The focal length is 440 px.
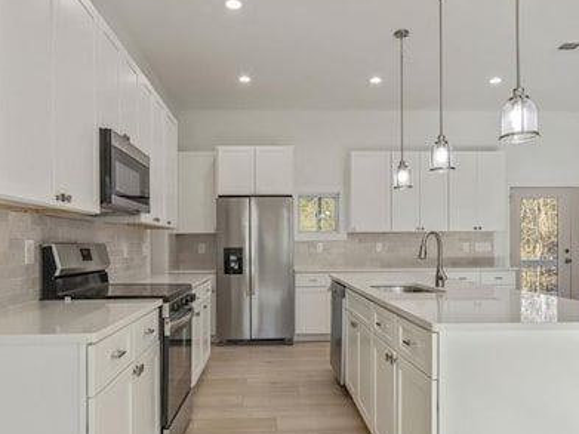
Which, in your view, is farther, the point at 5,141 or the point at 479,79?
the point at 479,79

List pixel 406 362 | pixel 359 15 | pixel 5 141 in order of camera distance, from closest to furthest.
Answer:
pixel 5 141, pixel 406 362, pixel 359 15

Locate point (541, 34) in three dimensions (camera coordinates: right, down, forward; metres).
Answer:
(2.12, -1.52, 3.88)

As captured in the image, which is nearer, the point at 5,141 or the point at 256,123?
the point at 5,141

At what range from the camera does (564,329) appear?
1.56m

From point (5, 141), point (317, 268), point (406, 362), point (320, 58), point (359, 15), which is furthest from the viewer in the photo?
point (317, 268)

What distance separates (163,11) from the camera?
3.37m

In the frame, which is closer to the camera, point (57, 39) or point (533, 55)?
point (57, 39)

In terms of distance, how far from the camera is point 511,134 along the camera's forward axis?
199cm

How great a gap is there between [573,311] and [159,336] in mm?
1888

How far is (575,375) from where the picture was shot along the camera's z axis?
1.56m

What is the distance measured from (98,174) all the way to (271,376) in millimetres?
2387

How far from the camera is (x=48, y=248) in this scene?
2.37 meters

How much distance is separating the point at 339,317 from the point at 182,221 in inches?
104

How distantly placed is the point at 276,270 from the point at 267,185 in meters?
1.00

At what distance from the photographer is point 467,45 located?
13.2 ft

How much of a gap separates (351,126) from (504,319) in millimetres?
4569

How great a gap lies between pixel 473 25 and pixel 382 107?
83.4 inches

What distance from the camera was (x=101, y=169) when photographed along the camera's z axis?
2.31 m

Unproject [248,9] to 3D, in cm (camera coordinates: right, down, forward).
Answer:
(-31, -151, 336)

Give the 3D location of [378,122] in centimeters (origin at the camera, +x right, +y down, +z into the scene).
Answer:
(117, -123, 595)

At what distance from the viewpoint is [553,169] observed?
6126 millimetres

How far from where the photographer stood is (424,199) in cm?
560
